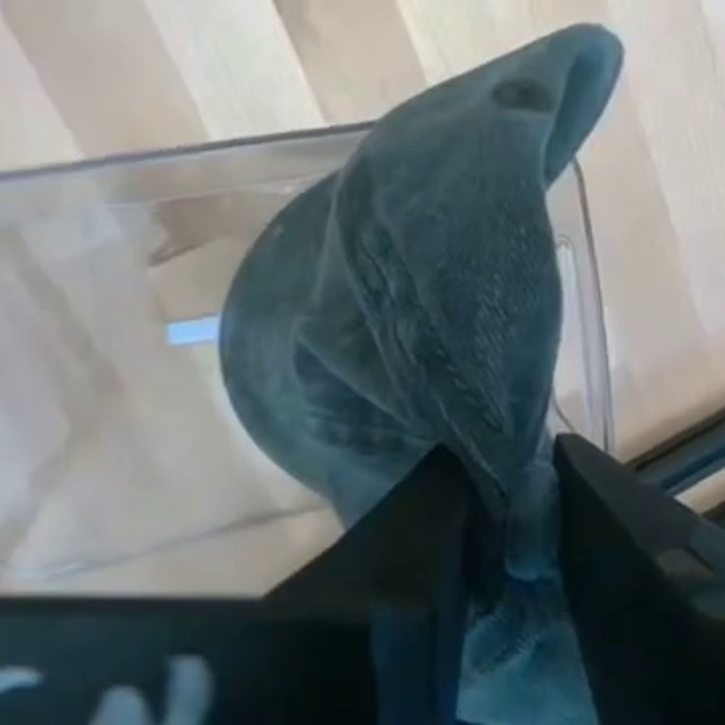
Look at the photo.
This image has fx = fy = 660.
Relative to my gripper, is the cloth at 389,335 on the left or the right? Left.
